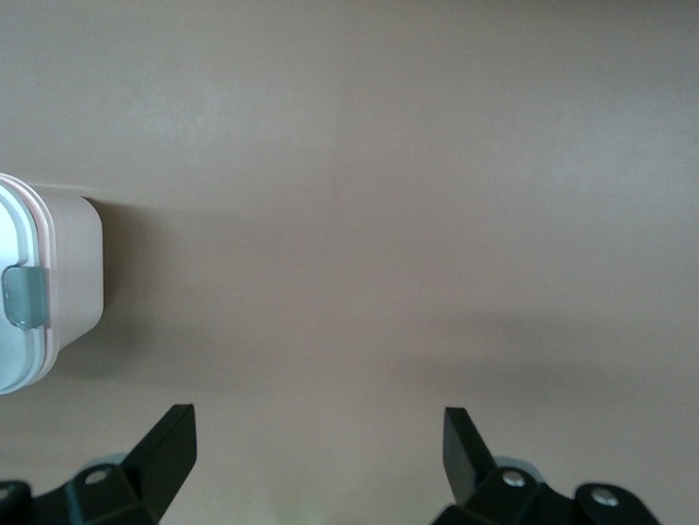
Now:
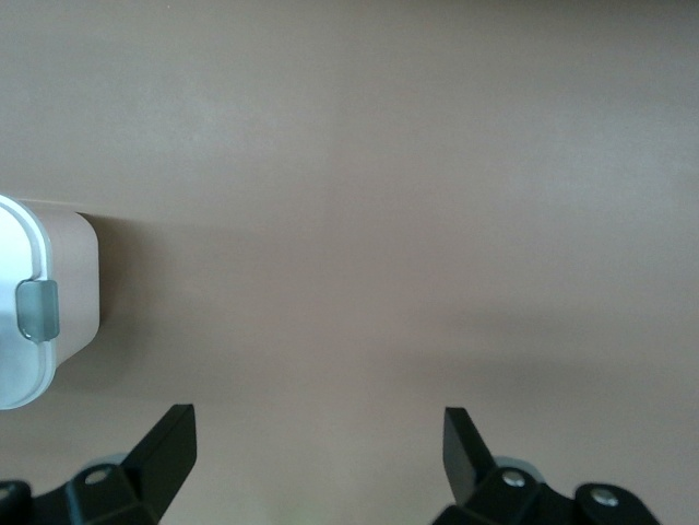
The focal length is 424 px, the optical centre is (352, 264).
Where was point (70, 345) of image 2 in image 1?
[71, 329]
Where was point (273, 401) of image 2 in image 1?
[277, 391]
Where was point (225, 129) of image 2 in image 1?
[230, 113]
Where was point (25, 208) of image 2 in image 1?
[30, 191]
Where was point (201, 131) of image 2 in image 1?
[205, 115]
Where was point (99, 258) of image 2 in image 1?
[103, 244]
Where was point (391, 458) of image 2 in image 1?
[396, 451]
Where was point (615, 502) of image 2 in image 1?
on the gripper
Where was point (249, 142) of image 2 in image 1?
[254, 126]
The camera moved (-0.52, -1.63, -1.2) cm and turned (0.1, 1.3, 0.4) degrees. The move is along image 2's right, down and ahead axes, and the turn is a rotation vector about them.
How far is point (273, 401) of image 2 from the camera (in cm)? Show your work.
In image 1: (277, 391)
Lens distortion: small
Corrected for the turn = (277, 391) rotated by (-0.1, -1.3, -0.4) degrees = (268, 393)
Shift in y = 393 − 401 = -8 px, too small to triangulate
Depth ≈ 62.0 cm
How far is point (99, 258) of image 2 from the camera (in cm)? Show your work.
In image 1: (103, 244)
Lens distortion: small
Corrected for the turn = (103, 244) rotated by (-0.1, -1.3, -0.4) degrees = (90, 246)
Shift in y = 246 − 258 = -12 px
Pixels from centre = 246 − 264 = -18 px
Depth = (focal length × move down − pixels from centre × move ahead) / shift = (424 × (-1.63) − (-18) × (-1.2)) / (-12) = (-691.12 − 21.6) / (-12) = -712.72 / (-12) = 59.4 cm
